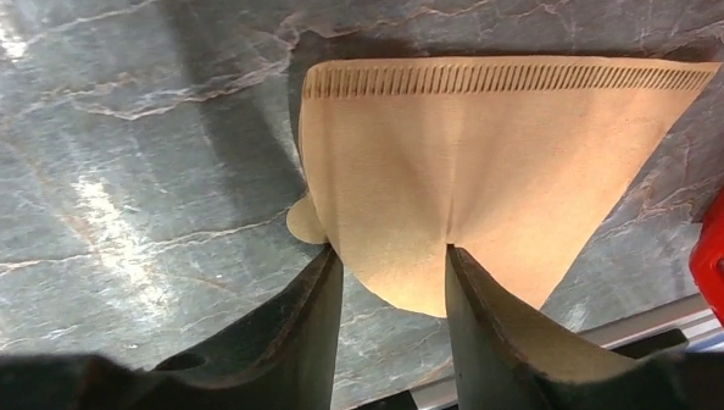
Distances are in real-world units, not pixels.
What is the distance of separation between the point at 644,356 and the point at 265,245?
253 mm

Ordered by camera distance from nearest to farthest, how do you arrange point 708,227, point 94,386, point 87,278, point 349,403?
point 94,386 → point 87,278 → point 708,227 → point 349,403

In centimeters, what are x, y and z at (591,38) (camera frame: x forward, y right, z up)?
(12.0, 5.4, 3.9)

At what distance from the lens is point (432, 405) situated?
0.867 feet

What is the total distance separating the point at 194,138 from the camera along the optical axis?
0.358 ft

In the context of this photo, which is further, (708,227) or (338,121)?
(708,227)

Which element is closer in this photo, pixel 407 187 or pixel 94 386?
pixel 94 386

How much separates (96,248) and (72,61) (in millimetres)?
48

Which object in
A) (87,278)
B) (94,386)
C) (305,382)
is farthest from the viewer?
(87,278)

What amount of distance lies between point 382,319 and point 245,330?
10.2 cm

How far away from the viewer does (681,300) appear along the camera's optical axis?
27.6 cm

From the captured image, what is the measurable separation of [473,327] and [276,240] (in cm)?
6.7

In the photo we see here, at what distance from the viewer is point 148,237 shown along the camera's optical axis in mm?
125

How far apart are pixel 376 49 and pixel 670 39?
80mm

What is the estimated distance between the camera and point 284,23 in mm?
96

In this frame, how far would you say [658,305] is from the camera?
270mm

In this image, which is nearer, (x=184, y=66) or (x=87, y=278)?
(x=184, y=66)

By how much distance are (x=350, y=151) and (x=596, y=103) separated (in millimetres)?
67

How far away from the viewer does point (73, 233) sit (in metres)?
0.118

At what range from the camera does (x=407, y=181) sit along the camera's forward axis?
0.132 m

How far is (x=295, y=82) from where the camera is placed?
0.106 m

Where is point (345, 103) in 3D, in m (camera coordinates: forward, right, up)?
(0.110, -0.003, 0.021)

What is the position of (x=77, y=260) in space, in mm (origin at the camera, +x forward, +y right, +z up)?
(124, -65, -13)
